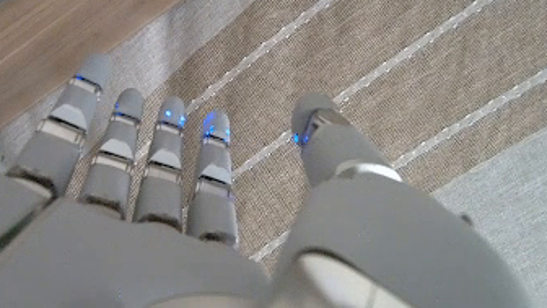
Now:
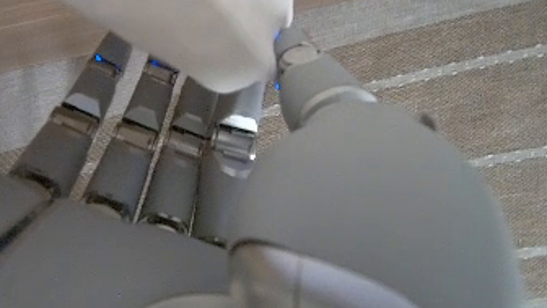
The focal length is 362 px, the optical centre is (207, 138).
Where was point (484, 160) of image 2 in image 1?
[471, 8]
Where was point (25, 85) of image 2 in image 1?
[34, 126]
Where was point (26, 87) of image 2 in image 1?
[36, 127]
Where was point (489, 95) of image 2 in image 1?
out of view
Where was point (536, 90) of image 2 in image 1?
out of view
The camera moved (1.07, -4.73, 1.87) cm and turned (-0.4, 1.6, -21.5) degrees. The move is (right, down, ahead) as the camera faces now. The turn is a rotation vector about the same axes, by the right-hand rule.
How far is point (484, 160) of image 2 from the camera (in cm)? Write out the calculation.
Match in image 1: (471, 8)
Lens distortion: small, but non-square pixels can throw off triangulation
Depth: about 43.1 cm
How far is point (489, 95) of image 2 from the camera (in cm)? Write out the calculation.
Match in image 1: out of view, so can't triangulate
Depth: about 42.5 cm
